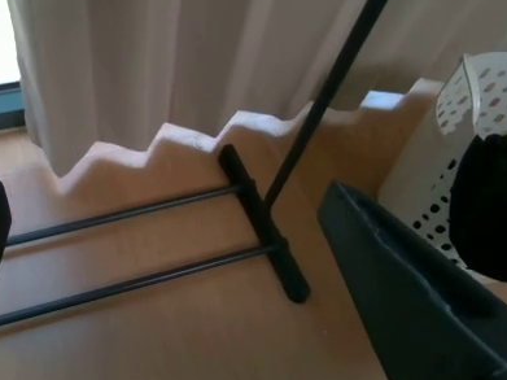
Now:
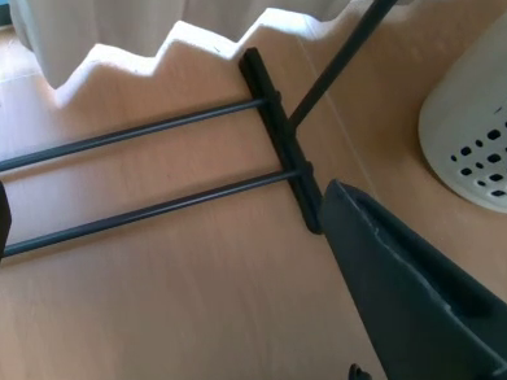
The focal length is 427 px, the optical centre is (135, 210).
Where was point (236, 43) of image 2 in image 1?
[214, 139]
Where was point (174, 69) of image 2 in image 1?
[162, 162]
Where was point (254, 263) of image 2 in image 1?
[241, 330]
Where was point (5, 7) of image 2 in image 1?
[21, 111]
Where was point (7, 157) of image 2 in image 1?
[13, 235]
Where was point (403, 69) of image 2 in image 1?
[359, 162]
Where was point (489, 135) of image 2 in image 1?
[431, 209]
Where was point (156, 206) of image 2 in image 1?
[148, 278]
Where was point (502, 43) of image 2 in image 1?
[426, 136]
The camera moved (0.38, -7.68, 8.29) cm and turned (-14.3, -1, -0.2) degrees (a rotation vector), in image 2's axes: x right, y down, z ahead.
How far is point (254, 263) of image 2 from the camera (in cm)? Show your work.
In image 1: (241, 330)
Lens distortion: small
With the camera's turn undone = (241, 330) rotated by (14.3, 1, 0.2) degrees = (245, 221)
Parallax in y = 221 - 263 = -42 px
Pixels from centre = 221 - 210 = 11 px
Depth = (focal length * move down - pixels from centre * move ahead) / parallax = (427 * (-7.68) - 11 * 8.29) / (-42) = (-3279.36 - 91.19) / (-42) = -3370.55 / (-42) = 80.3 cm
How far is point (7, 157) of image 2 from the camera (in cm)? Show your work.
In image 1: (13, 235)
Lens distortion: small
With the camera's turn undone = (13, 235) rotated by (14.3, 1, 0.2) degrees = (19, 127)
Parallax in y = 127 - 157 = -30 px
Pixels from centre = 127 - 210 = -83 px
Depth = (focal length * move down - pixels from centre * move ahead) / parallax = (427 * (-7.68) - (-83) * 8.29) / (-30) = (-3279.36 - (-688.07)) / (-30) = -2591.29 / (-30) = 86.4 cm
